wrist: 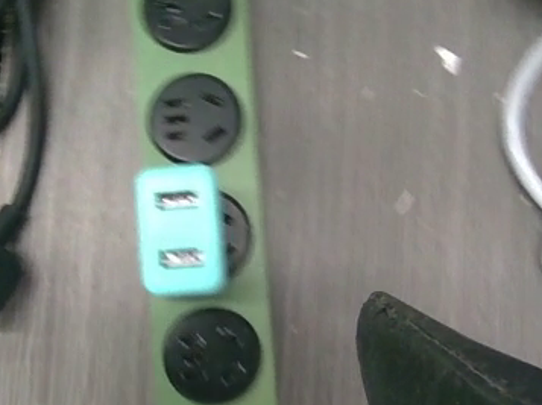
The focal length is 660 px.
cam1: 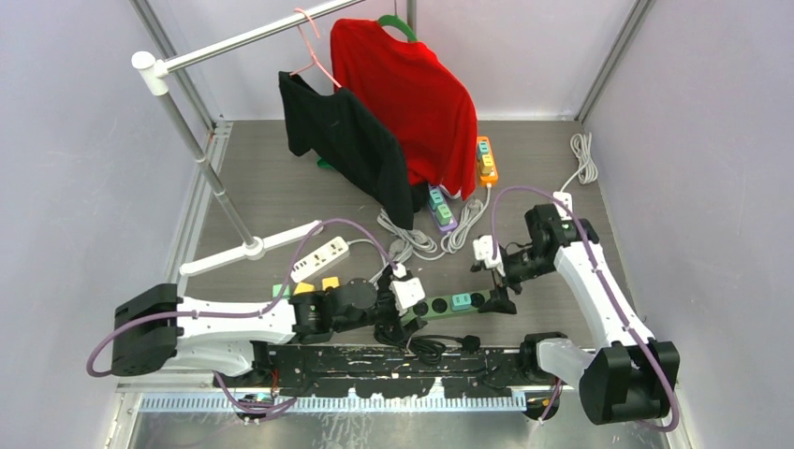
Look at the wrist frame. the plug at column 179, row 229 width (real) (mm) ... 26
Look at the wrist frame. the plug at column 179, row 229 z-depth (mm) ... 200
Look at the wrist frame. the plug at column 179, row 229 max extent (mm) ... 40
